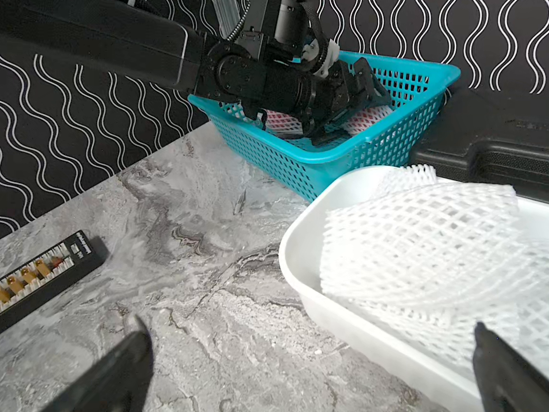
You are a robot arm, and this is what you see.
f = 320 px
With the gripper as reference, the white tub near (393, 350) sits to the right.
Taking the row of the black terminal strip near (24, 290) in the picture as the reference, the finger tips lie below it.
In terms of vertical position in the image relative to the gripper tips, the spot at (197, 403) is further down.
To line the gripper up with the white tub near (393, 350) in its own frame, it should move 4.6 cm right and 9.3 cm down.
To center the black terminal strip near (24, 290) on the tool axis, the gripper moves 31.9 cm left and 18.0 cm down.
